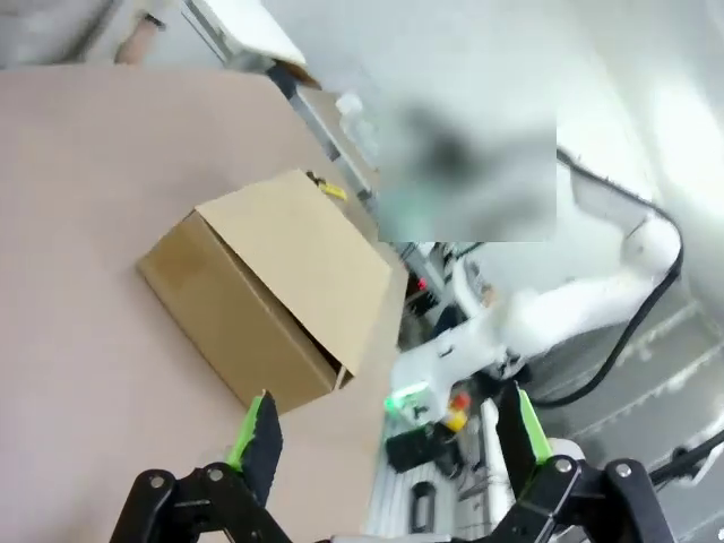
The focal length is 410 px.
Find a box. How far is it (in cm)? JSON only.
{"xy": [267, 277], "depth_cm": 31.3}
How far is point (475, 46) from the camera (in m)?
2.779
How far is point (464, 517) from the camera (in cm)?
86.6
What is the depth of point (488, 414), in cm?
115.5
